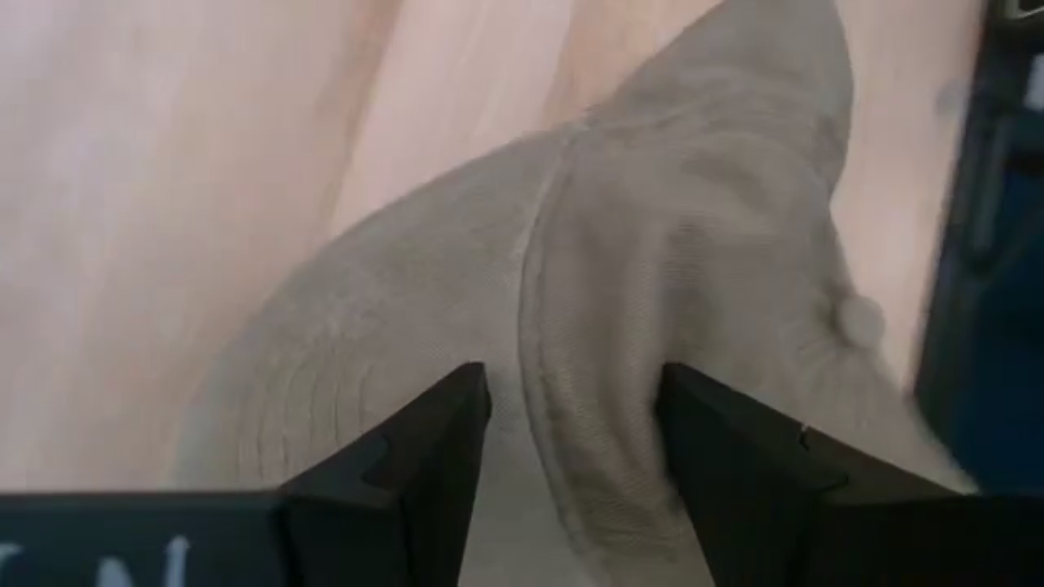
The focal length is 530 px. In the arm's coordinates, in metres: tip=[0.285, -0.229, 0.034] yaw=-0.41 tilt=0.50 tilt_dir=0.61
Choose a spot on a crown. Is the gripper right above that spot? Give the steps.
Crown: pixel (570, 406)
Where the gripper would land: (569, 389)
Error right in the image ≈ 0.000 m
Error up in the image ≈ -0.003 m
Image right, in the arm's axes = (cos(yaw), sin(yaw)) = (cos(-0.41), sin(-0.41)) = (0.917, -0.399)
Image up, in the arm's axes = (-sin(yaw), cos(yaw)) = (0.399, 0.917)
Move = error right * image right + error up * image up = 0.000 * (0.917, -0.399) + (-0.003) * (0.399, 0.917) = (-0.001, -0.003) m
Goal = tip + move = (0.285, -0.229) + (-0.001, -0.003) = (0.284, -0.232) m
Length of the move = sqrt((-0.001)^2 + (-0.003)^2) = 0.003 m
Lined up (within 0.02 m)? 0.003 < 0.02, so yes
